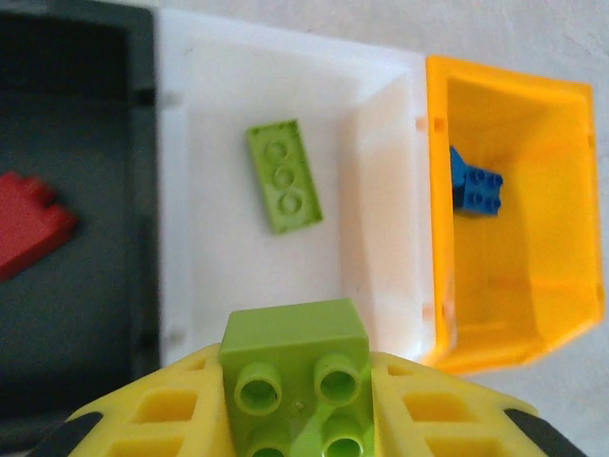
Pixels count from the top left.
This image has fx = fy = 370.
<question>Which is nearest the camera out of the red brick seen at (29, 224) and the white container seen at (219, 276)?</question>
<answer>the red brick</answer>
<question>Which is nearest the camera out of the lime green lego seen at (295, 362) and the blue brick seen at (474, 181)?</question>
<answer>the lime green lego</answer>
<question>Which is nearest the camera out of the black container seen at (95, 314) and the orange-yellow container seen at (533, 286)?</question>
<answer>the black container</answer>
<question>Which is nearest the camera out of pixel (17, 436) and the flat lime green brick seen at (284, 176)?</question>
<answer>pixel (17, 436)</answer>
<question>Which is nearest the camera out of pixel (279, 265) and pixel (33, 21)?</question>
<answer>pixel (33, 21)</answer>
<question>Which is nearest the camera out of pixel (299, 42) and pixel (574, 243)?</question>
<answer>pixel (299, 42)</answer>
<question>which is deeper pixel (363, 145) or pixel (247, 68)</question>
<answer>pixel (363, 145)</answer>
